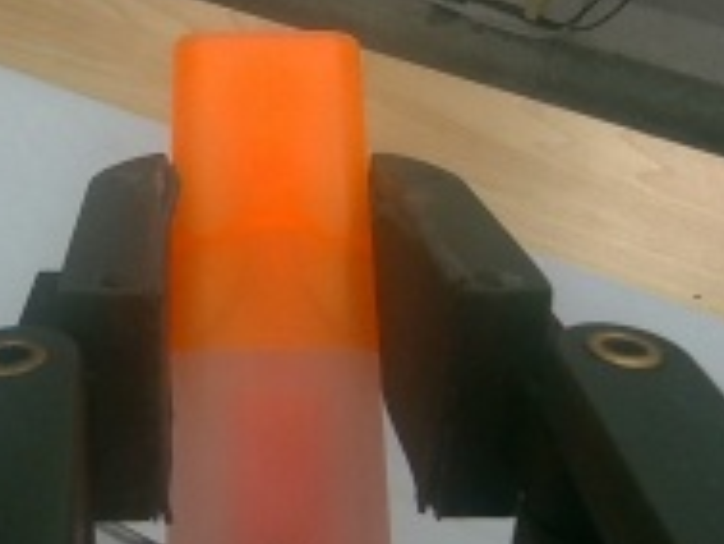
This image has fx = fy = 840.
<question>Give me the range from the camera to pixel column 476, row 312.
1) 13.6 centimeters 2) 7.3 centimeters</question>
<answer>2</answer>
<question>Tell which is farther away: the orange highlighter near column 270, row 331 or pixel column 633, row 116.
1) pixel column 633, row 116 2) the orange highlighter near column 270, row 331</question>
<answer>1</answer>
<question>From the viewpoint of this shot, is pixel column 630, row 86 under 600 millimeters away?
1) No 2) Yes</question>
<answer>1</answer>
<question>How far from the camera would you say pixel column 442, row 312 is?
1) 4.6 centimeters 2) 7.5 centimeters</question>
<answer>2</answer>
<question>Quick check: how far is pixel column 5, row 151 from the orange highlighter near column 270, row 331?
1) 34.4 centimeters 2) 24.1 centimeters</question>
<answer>2</answer>
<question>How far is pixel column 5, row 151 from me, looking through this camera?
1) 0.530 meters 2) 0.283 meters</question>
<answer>2</answer>
